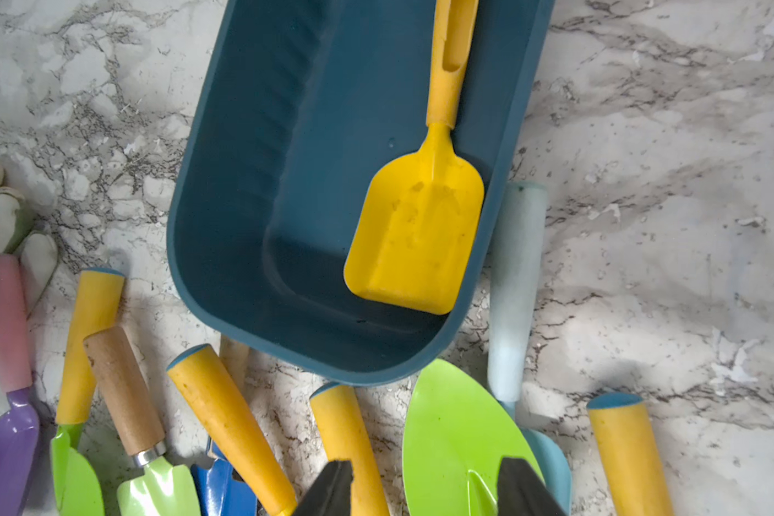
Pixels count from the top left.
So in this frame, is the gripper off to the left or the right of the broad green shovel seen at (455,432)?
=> left
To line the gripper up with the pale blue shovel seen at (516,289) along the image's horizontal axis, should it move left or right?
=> right
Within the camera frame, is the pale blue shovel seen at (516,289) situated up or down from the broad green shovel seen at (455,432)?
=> up
